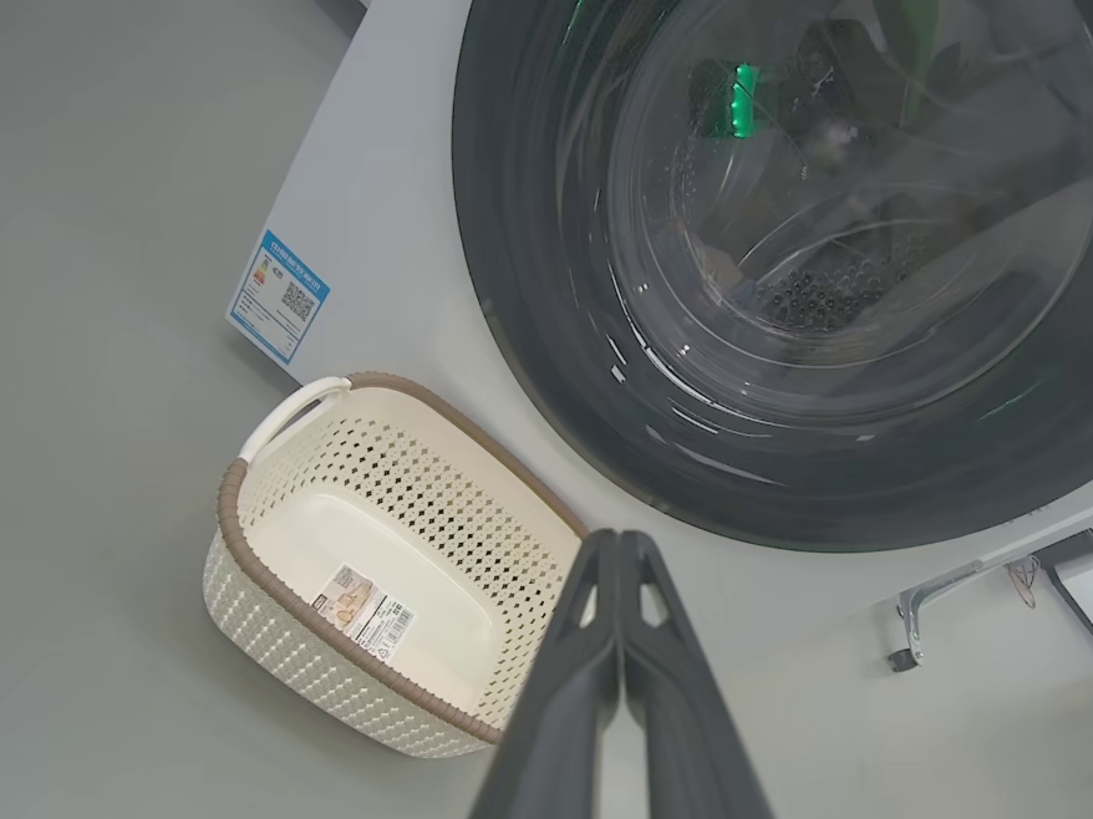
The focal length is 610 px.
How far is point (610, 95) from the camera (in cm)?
37.9
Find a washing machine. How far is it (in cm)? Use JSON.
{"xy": [873, 275], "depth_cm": 41.5}
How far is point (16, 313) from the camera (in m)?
0.45
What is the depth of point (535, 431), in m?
0.51
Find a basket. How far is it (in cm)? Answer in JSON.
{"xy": [375, 489], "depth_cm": 54.5}
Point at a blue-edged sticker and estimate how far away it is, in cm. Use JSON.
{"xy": [281, 296], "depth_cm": 51.3}
